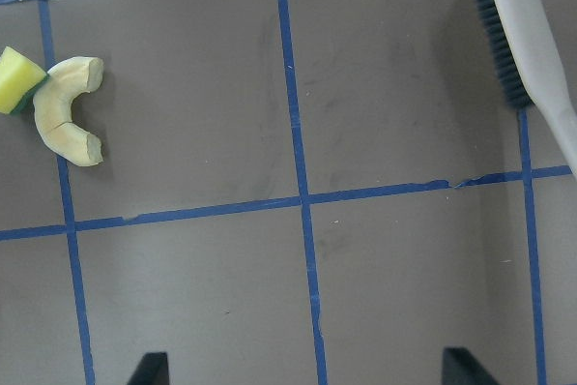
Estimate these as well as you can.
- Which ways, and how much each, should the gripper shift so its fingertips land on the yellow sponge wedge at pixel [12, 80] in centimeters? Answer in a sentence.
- Move the gripper 25.0 centimetres left, 14.2 centimetres up and 26.4 centimetres forward.
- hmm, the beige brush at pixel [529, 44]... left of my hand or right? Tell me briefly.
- I'm going with right.
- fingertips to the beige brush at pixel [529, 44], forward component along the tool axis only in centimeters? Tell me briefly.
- About 26.7 centimetres, forward only.
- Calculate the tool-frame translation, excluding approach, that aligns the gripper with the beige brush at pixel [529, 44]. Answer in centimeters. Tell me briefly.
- The gripper should go 22.7 centimetres right and 17.6 centimetres up.
